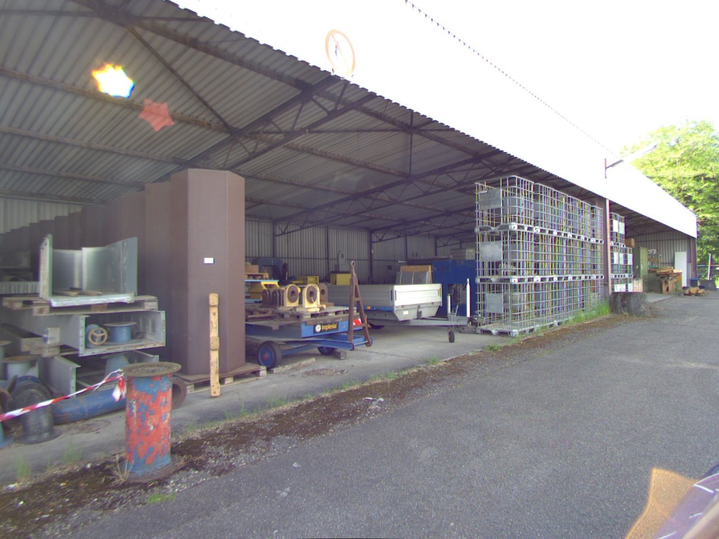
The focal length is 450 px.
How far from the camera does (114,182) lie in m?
14.2

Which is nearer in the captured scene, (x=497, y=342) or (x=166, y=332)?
(x=166, y=332)

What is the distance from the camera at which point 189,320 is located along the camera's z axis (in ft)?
18.1

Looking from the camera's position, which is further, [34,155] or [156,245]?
[34,155]

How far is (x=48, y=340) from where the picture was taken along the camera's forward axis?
16.5 feet

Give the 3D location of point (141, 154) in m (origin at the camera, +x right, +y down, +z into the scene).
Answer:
(-6.07, -3.07, 12.22)

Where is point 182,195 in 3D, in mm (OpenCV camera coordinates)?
(-2259, -914, 5621)

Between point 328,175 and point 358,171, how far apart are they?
113 centimetres

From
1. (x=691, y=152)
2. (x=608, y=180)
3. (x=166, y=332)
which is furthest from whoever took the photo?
(x=691, y=152)

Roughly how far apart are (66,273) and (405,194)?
15.5 metres

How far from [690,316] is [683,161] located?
3873 centimetres

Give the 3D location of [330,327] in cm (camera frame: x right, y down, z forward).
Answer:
(-45, 87, 695)

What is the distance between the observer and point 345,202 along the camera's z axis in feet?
68.3

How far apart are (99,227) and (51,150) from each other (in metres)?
5.29

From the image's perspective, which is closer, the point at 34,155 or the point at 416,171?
the point at 34,155

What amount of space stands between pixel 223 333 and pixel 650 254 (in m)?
32.5

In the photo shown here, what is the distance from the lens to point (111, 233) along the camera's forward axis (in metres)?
7.68

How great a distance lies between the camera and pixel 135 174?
1416 cm

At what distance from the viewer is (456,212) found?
25.9 metres

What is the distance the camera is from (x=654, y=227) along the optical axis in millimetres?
37371

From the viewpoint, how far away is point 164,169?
45.3ft

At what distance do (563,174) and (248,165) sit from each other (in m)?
9.34

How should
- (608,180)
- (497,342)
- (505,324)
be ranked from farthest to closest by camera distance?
1. (608,180)
2. (505,324)
3. (497,342)
